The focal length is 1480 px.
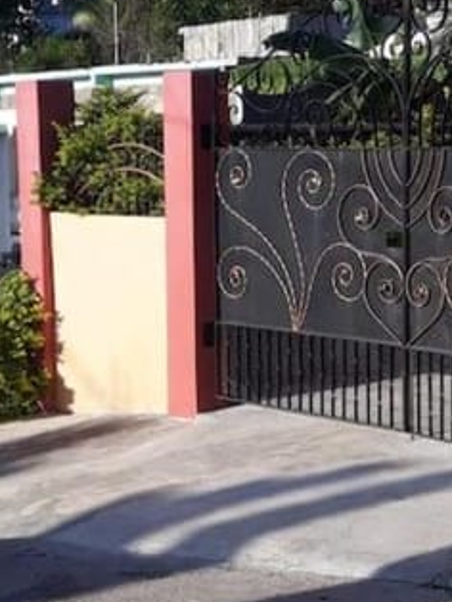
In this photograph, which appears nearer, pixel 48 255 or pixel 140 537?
pixel 140 537

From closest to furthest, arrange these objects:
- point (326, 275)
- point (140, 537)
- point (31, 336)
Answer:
1. point (140, 537)
2. point (326, 275)
3. point (31, 336)

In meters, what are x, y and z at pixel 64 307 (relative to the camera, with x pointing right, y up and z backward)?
(-1.45, -0.06, -13.28)

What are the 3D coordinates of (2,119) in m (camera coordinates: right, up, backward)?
(-4.90, 3.98, -32.47)

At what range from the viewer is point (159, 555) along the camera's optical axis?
8.90m

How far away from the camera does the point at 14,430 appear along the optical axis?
1282cm

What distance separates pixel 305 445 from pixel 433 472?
4.20ft

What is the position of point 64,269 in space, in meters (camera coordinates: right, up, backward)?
(-1.45, 0.28, -13.24)

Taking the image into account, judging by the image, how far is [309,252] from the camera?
11.2 m

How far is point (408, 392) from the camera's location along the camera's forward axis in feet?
34.5

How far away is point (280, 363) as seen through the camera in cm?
1197

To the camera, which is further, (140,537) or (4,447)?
(4,447)

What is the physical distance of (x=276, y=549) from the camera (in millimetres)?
8621

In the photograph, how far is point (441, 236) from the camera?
10.1 m

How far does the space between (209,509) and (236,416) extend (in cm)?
227

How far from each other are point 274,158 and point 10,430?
3.48 m

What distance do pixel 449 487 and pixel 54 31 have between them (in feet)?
163

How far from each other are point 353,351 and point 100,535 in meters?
3.49

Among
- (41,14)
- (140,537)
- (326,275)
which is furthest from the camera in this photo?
(41,14)

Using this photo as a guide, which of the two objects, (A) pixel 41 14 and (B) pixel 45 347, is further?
(A) pixel 41 14

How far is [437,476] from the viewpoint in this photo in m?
9.64

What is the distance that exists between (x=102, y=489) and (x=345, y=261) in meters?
2.41

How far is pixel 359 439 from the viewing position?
10705 millimetres
